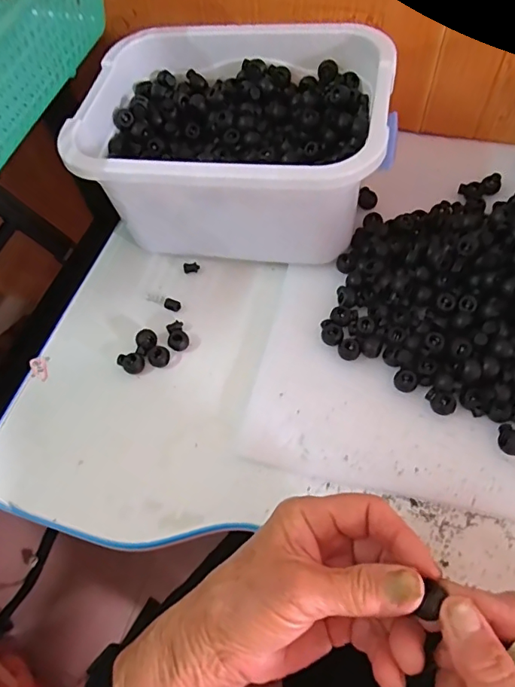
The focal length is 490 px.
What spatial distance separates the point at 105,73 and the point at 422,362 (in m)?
0.363

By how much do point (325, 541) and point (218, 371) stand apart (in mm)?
179

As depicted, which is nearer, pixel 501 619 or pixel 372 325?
pixel 501 619

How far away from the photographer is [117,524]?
0.350m

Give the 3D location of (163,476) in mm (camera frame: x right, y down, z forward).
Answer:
(-71, 100, 367)

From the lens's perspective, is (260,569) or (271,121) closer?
(260,569)

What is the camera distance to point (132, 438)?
388mm

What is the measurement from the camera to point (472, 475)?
0.341 meters

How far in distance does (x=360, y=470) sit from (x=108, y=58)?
1.347ft

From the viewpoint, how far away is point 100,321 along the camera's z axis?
17.21 inches

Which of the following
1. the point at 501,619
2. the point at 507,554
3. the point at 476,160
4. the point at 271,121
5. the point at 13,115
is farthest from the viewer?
the point at 476,160

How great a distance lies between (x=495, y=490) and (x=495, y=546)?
0.037m

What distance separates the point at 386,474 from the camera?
1.138ft

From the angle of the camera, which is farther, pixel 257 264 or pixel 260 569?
pixel 257 264

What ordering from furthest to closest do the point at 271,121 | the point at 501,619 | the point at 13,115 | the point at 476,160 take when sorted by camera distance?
the point at 476,160 → the point at 271,121 → the point at 13,115 → the point at 501,619

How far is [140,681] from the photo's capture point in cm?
25.4

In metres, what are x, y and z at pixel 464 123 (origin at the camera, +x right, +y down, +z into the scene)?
(0.219, -0.232, 0.514)

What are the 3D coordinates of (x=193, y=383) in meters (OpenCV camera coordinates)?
(-0.053, 0.033, 0.403)

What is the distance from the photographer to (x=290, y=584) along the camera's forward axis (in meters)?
0.232

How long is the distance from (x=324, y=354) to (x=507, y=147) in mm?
323

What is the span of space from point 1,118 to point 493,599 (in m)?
0.447

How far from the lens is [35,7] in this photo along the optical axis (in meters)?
0.362

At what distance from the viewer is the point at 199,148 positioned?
0.444 m
